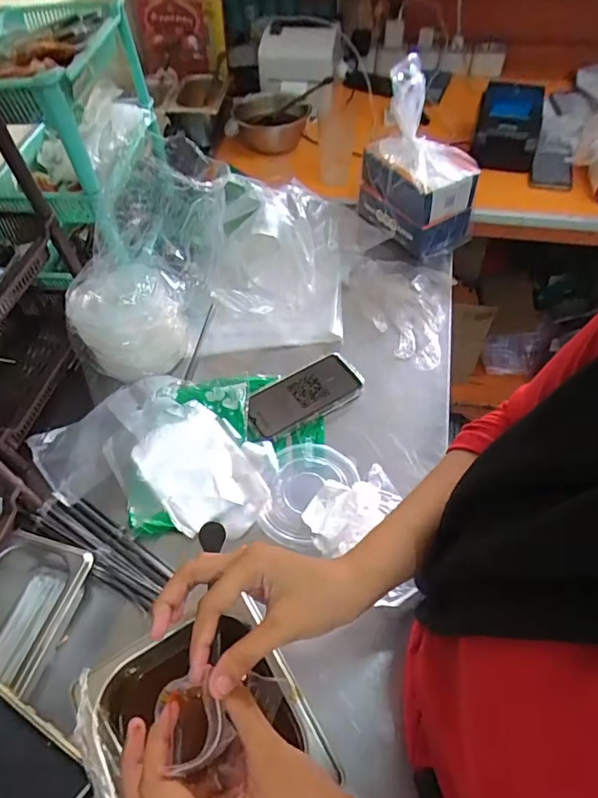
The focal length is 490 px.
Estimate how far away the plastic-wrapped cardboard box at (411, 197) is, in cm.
86.2
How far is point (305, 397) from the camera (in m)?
0.673
